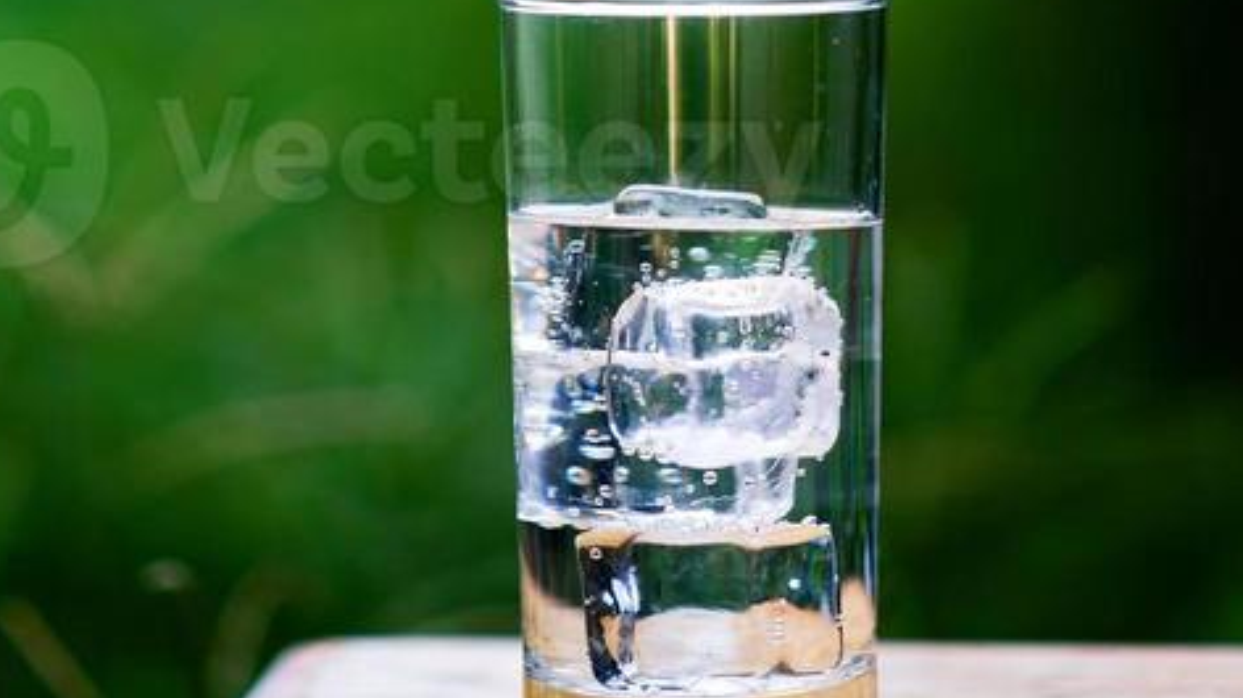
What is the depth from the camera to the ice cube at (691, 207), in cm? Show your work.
Edges: (614, 202), (768, 210)
Real size across the line of sight ≈ 2.5 cm
Size in the image = √((768 − 614)² + (210 − 202)²) = 154 px
Focal length ≈ 8680 px
Depth = focal length × real size / size in the image = 8680 × 2.5 / 154 = 140.9 cm
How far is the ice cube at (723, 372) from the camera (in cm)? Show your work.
Edges: (603, 381), (842, 381)
Real size across the line of sight ≈ 3.9 cm
Size in the image = 842 − 603 = 239 px
Depth = focal length × real size / size in the image = 8680 × 3.9 / 239 = 141.6 cm
